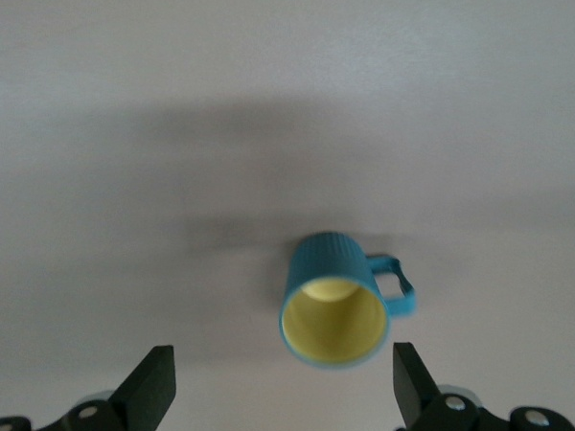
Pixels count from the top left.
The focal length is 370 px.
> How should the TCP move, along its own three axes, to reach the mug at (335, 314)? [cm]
Move 3.8 centimetres right, 5.6 centimetres down and 18.2 centimetres forward.
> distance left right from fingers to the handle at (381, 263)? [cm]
Looks like 8.3 centimetres right.
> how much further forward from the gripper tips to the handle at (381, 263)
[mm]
195 millimetres.
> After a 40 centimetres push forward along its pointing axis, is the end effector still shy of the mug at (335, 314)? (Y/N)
N.
